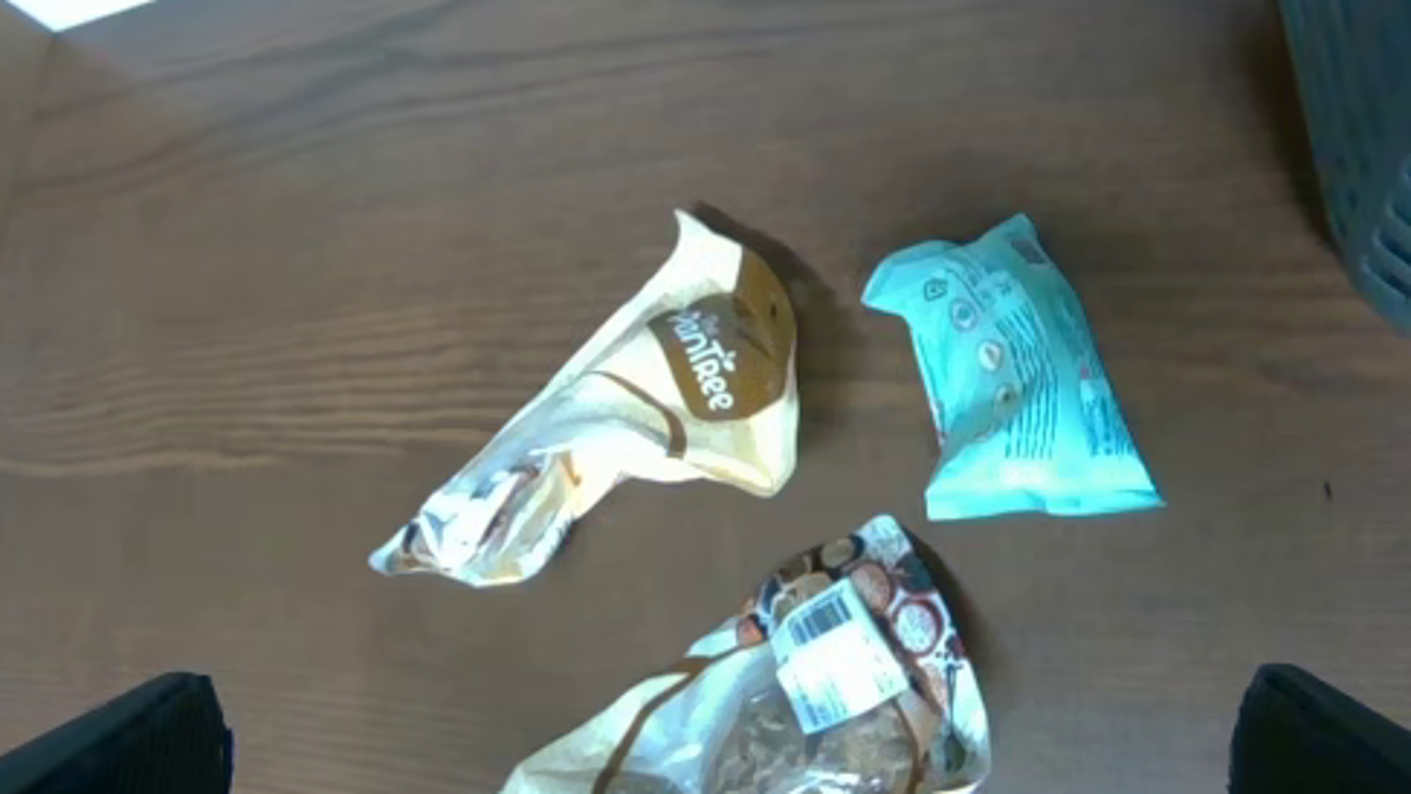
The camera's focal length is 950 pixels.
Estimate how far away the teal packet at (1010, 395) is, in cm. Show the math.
Actual span ~ 10.2 cm
Edge pixels: (965, 246), (1046, 512)
Span in pixels = sqrt((1046 - 965)**2 + (512 - 246)**2) = 278 px
Depth = focal length * actual span / span in pixels = 950 * 10.2 / 278 = 34.9 cm
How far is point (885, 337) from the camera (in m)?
0.40
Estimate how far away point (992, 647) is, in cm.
35.0
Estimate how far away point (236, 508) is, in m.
0.51
